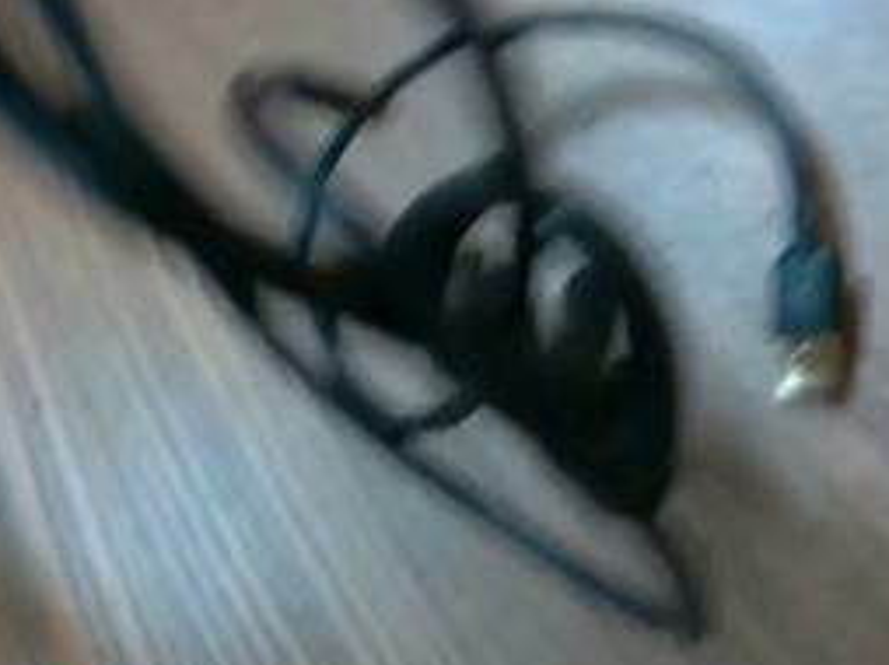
real length of the plug?
Options: 18 mm | 37 mm
37 mm
Let me know the depth of the plug.
Options: 554 mm | 258 mm
258 mm
